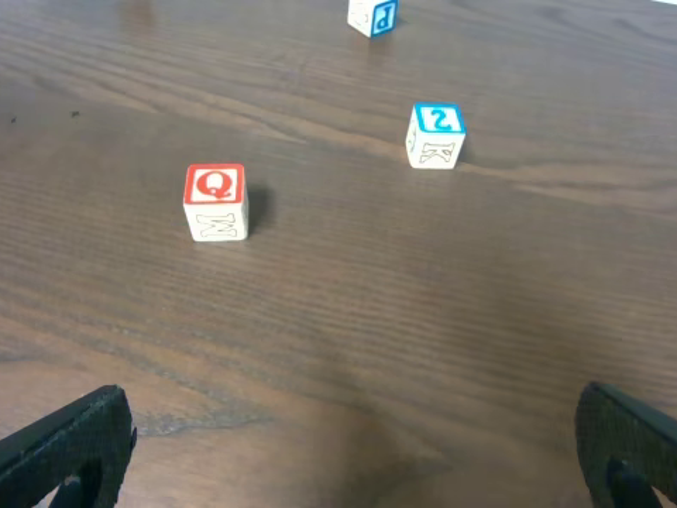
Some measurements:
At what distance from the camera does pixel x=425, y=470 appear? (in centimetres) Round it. Its depth is about 19 cm.
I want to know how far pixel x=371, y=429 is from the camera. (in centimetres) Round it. Pixel x=371, y=429 sits about 20 cm away.
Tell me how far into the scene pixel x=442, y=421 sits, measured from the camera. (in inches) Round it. Somewhere near 8 in.
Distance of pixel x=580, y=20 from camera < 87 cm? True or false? True.
